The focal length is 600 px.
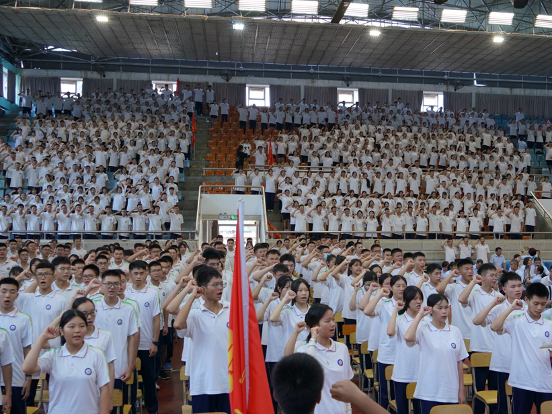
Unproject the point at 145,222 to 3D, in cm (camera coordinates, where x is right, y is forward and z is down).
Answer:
(-360, 1708, 46)

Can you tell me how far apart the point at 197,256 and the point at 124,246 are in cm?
1094

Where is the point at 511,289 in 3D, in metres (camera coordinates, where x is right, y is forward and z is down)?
(2.34, 5.68, 0.81)

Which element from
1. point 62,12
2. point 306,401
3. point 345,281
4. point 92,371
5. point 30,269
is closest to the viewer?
point 306,401

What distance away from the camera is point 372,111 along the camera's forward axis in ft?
86.6

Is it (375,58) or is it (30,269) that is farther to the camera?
(375,58)

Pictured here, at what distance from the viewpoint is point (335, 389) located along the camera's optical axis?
2.38 meters

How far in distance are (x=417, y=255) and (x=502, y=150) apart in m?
15.3

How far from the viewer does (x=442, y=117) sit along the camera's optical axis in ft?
88.8

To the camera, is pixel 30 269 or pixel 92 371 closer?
pixel 92 371

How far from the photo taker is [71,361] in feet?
14.5

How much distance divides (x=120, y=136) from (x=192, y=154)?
2864 millimetres

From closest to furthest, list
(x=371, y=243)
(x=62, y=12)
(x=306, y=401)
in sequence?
(x=306, y=401), (x=371, y=243), (x=62, y=12)

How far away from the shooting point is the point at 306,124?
83.5ft

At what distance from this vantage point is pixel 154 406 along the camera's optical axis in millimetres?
7581

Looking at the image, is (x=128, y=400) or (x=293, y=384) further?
(x=128, y=400)

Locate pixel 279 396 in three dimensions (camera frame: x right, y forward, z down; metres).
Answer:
(0.01, 2.29, 0.74)

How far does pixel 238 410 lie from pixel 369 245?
1285 centimetres

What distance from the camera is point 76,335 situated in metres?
4.38

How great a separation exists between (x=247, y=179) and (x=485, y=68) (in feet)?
47.9

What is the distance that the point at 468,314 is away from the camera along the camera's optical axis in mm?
7678

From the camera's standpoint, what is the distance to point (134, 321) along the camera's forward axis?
625 cm

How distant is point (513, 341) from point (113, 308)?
13.2 feet
